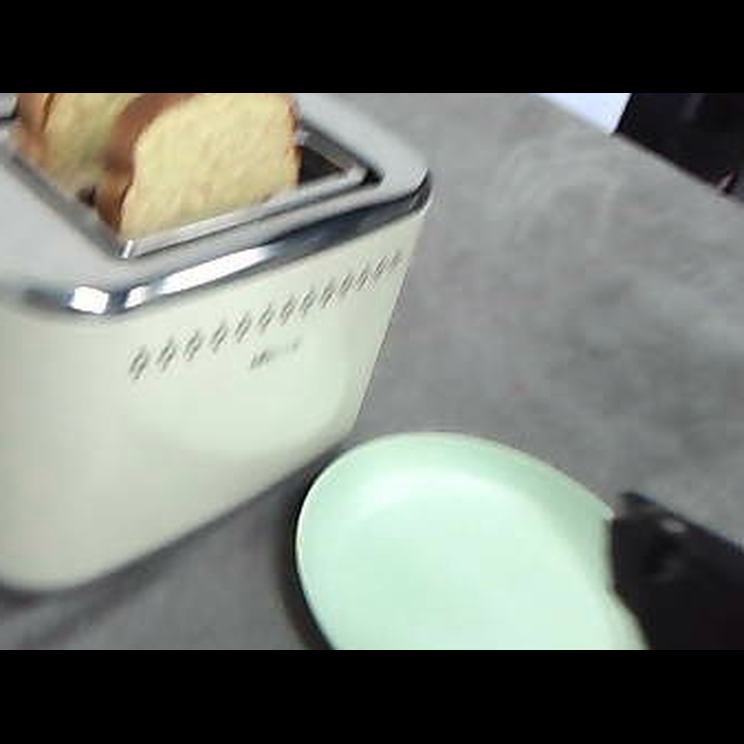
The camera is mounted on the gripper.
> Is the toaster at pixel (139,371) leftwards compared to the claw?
yes
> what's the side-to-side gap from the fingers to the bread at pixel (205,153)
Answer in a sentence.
That's 0.03 metres to the left.
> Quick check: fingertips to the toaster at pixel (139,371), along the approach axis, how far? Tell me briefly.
Still 0.25 metres.
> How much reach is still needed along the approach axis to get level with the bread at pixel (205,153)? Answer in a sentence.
That'd be 0.31 metres.
